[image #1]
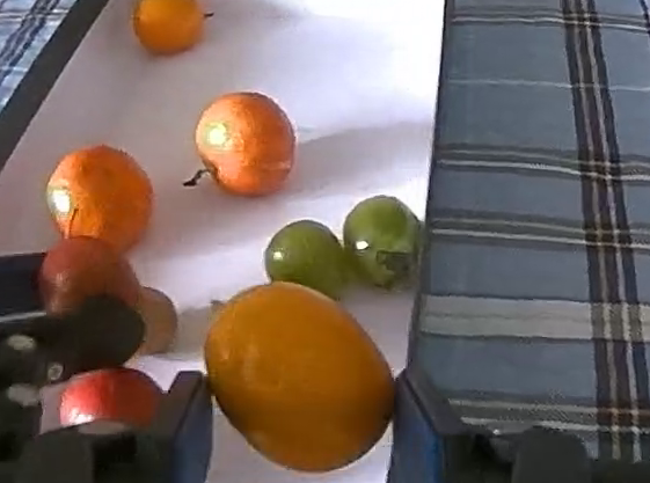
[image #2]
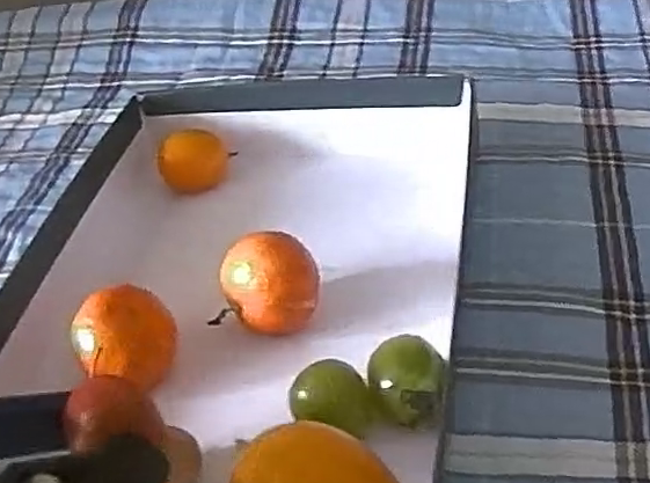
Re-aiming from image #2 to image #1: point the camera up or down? down
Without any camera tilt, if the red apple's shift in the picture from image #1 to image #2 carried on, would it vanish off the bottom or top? bottom
